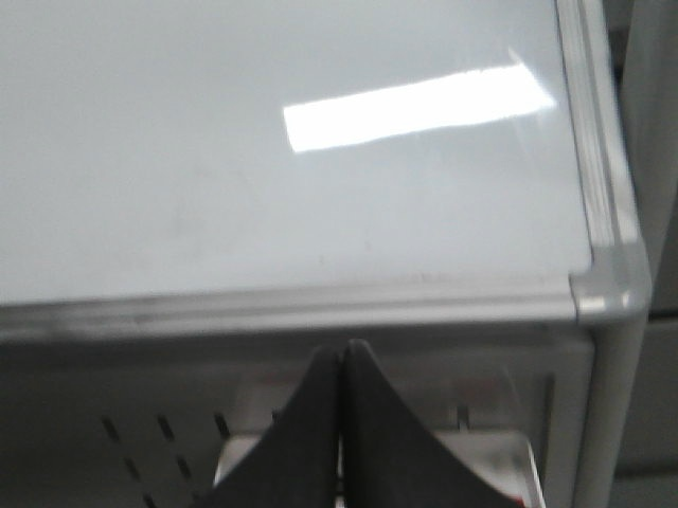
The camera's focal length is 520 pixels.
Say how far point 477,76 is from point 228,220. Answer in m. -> Looks like 0.141 m.
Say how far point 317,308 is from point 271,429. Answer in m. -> Looks like 0.156 m.
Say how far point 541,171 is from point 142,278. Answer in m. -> Looks like 0.194 m.
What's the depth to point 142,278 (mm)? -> Roughly 250 mm from the viewpoint.
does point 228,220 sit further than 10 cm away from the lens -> Yes.
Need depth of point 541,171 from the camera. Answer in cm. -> I'd say 23.9 cm.
